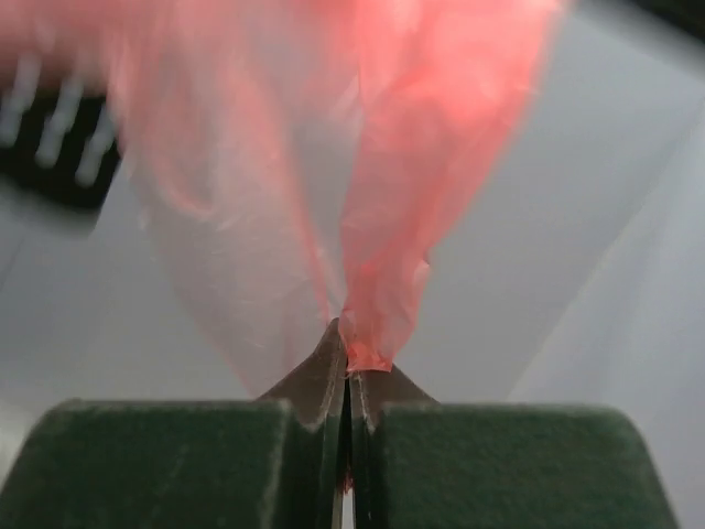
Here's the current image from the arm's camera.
**Question:** Who's closer to the camera, the spot at pixel (668, 125) or the spot at pixel (669, 359)?
**Answer:** The spot at pixel (669, 359) is closer.

**Question:** What's the camera depth reading for the spot at pixel (571, 292)?
**Answer:** Maybe 66 centimeters.

**Question:** Estimate the real-world distance between the spot at pixel (166, 330) and the spot at pixel (669, 359).
**Answer:** It's about 71 centimeters.

**Question:** For this image, determine the depth of the spot at pixel (166, 330).
**Answer:** The depth is 69 centimeters.

**Question:** Depth estimate for the spot at pixel (510, 374), please.
**Answer:** The camera is 68 centimeters from the spot at pixel (510, 374).

